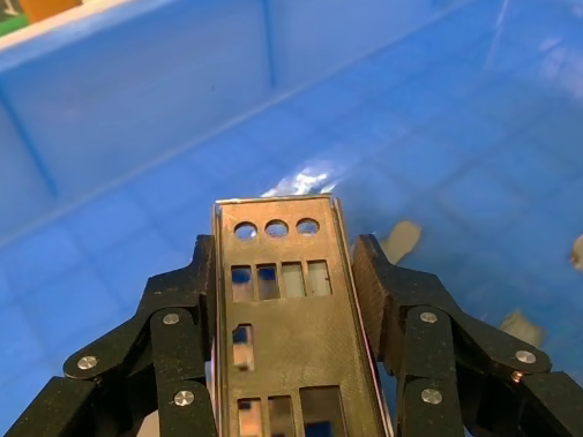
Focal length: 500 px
nearest pick (the surface at 8,191, the surface at 440,298) = surface at 440,298
distance camera to the surface at 118,263 (inches) = 9.0
the surface at 531,260 z-depth (inches) = 8.5
direct distance the surface at 8,191–the surface at 531,260 (inches) = 9.4
